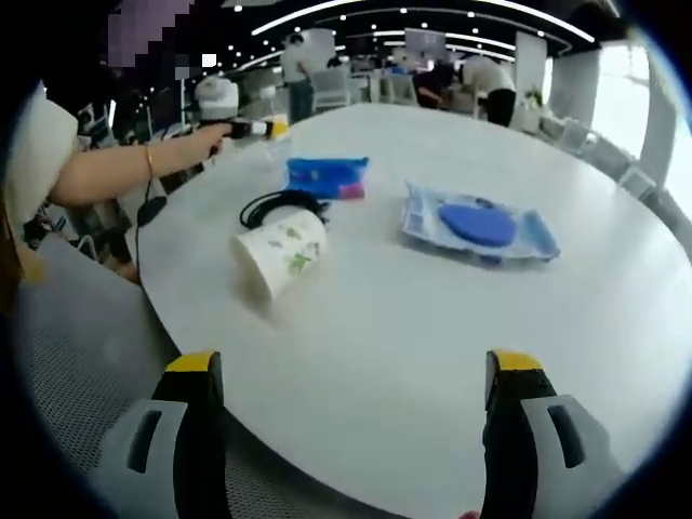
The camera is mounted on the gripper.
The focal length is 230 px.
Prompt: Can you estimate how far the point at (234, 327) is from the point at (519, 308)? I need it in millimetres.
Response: 286

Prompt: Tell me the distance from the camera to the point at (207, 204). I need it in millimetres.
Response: 380

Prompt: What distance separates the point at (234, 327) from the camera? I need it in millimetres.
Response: 197

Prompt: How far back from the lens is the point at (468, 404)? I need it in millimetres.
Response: 131

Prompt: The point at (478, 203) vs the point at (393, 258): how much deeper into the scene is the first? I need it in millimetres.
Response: 52

